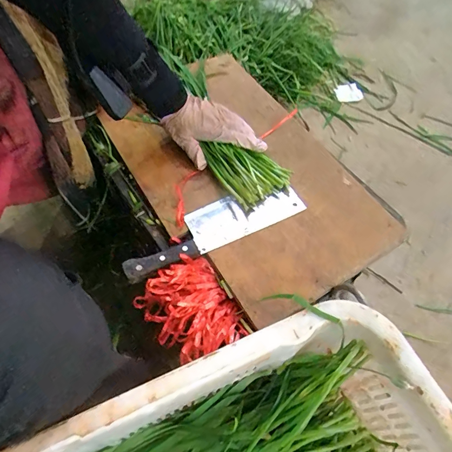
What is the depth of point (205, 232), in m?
0.473
